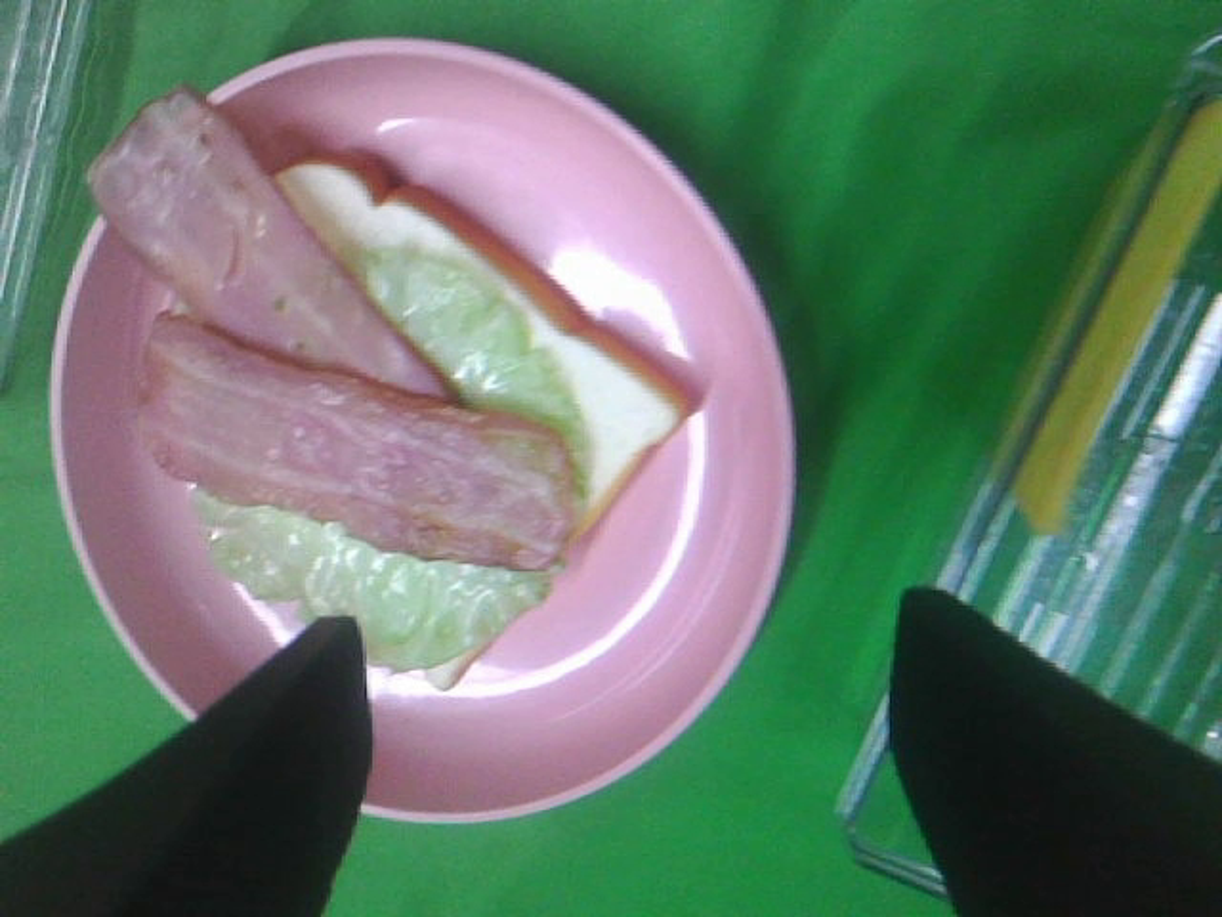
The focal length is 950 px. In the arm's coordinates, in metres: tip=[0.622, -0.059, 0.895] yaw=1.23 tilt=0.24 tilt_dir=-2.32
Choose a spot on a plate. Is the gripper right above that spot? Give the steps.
Plate: at (600, 673)
Going straight down, the gripper lands at: (716, 405)
Offset right in the image ≈ -0.031 m
Offset up in the image ≈ -0.081 m
Image right, in the arm's axes = (cos(yaw), sin(yaw)) = (cos(1.23), sin(1.23)) = (0.334, 0.942)
Image up, in the arm's axes = (-sin(yaw), cos(yaw)) = (-0.942, 0.334)
Move = offset right × image right + offset up × image up = -0.031 × (0.334, 0.942) + (-0.081) × (-0.942, 0.334) = (0.066, -0.056) m
New position = tip + move = (0.622, -0.059) + (0.066, -0.056) = (0.688, -0.115) m
Distance to move = √(0.066² + (-0.056)²) = 0.087 m
Lined up (within 0.02 m)? 0.087 ≥ 0.02, so no
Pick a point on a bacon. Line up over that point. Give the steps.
Bacon: at (430, 478)
Going straight down, the gripper lands at: (716, 405)
Offset right in the image ≈ -0.072 m
Offset up in the image ≈ -0.018 m
Image right, in the arm's axes = (cos(yaw), sin(yaw)) = (cos(1.23), sin(1.23)) = (0.334, 0.942)
Image up, in the arm's axes = (-sin(yaw), cos(yaw)) = (-0.942, 0.334)
Move = offset right × image right + offset up × image up = -0.072 × (0.334, 0.942) + (-0.018) × (-0.942, 0.334) = (-0.007, -0.074) m
New position = tip + move = (0.622, -0.059) + (-0.007, -0.074) = (0.615, -0.133) m
Distance to move = √((-0.007)² + (-0.074)²) = 0.074 m
Lined up to begin with (within 0.02 m)? 0.074 ≥ 0.02, so no
